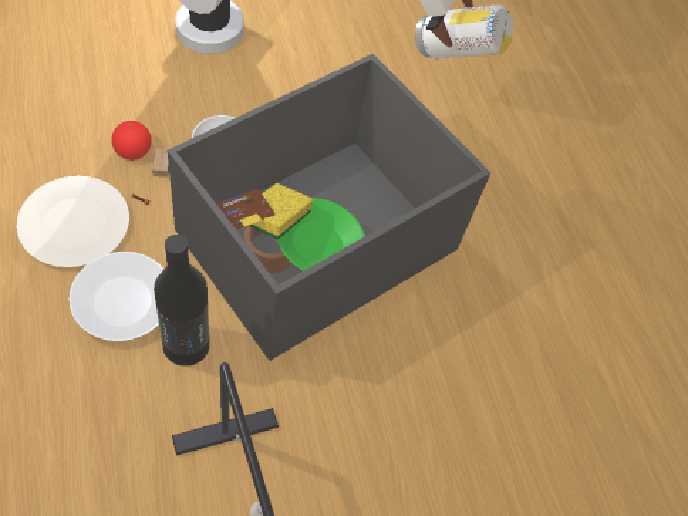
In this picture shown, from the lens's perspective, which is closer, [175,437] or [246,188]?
[175,437]

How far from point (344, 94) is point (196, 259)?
15.03 inches

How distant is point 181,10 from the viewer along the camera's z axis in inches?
65.98

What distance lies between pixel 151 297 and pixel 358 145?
19.64 inches

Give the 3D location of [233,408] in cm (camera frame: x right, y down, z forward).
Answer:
(-13.7, 18.7, 101.5)

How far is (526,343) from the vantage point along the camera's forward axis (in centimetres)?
139.7

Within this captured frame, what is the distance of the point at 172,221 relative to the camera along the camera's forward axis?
1.442 meters

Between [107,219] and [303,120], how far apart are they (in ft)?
1.263

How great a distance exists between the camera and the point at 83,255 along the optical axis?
1.371 m

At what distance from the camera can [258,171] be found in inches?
56.66

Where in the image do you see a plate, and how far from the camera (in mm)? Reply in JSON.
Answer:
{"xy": [117, 296], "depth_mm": 1346}

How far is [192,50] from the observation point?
1668 mm

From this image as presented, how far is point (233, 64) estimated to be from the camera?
65.33 inches

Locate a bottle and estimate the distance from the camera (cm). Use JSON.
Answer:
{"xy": [182, 306], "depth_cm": 113.9}

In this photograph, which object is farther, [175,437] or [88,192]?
[88,192]

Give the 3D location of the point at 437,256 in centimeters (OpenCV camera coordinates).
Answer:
(15.9, -0.3, 144.1)

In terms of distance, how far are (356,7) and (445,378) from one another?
86.7cm

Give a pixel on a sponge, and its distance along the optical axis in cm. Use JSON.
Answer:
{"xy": [283, 209], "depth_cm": 132.8}

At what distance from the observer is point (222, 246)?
1.243 m

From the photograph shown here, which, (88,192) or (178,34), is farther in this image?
(178,34)
